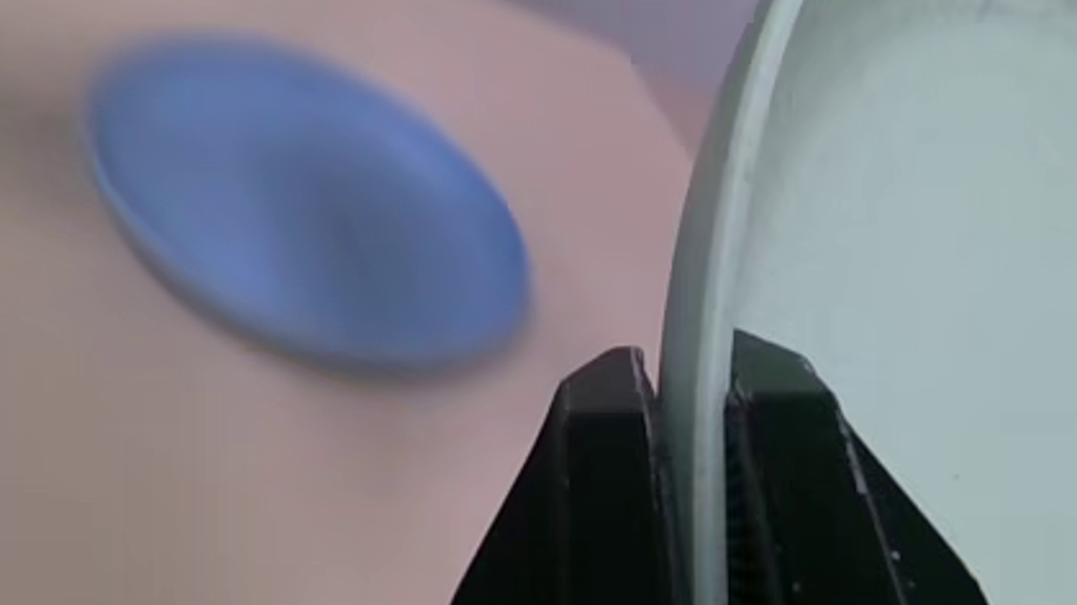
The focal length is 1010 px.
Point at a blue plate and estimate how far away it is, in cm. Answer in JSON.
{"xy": [296, 201], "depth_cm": 43.9}
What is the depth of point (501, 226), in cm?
50.0
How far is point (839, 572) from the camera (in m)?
0.06
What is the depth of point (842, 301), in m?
0.12
